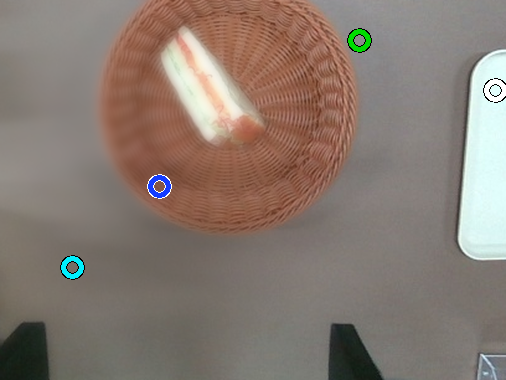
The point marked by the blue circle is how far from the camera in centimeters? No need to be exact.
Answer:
59
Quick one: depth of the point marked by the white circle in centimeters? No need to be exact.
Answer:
59
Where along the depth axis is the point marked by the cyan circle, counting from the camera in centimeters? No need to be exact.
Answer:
65
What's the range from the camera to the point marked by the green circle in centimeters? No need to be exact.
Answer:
57
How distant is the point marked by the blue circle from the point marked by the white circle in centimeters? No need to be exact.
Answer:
42
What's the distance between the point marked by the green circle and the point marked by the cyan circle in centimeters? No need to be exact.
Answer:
48
